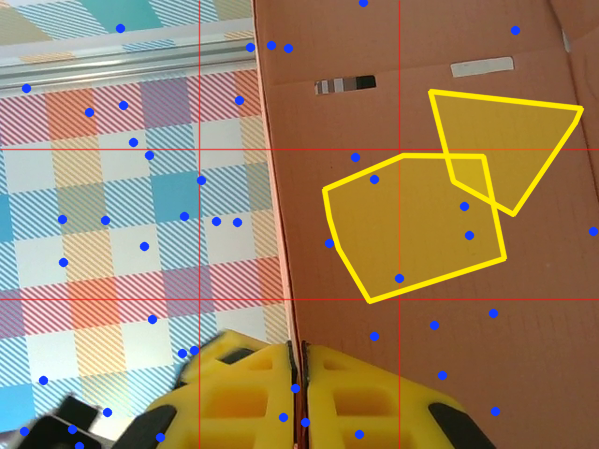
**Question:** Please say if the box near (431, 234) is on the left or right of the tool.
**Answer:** right

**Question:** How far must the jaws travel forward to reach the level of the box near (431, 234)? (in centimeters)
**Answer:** 3.9

